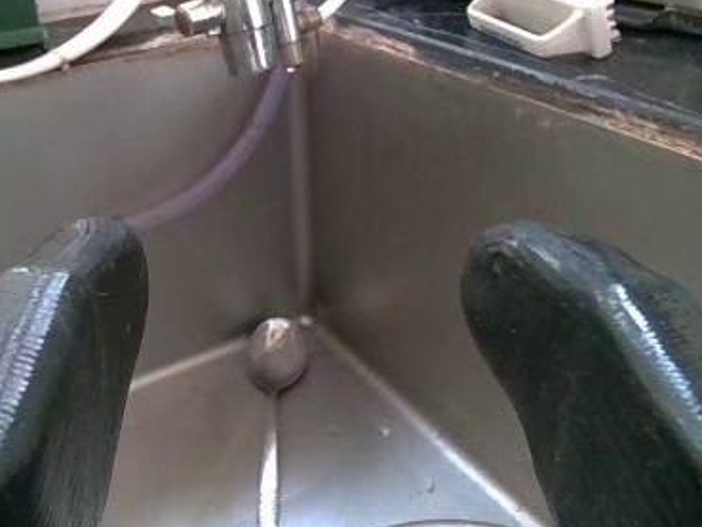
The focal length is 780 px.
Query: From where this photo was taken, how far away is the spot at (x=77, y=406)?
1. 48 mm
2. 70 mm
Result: 2.
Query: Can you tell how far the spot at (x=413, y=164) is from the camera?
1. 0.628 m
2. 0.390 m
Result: 2.
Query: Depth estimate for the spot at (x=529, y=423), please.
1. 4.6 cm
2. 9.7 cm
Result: 2.
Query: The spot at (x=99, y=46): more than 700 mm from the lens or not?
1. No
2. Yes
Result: 1.
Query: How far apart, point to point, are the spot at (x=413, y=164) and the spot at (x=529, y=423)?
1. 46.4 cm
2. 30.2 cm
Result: 2.
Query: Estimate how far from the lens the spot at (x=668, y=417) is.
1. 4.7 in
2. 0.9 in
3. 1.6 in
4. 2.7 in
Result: 4.
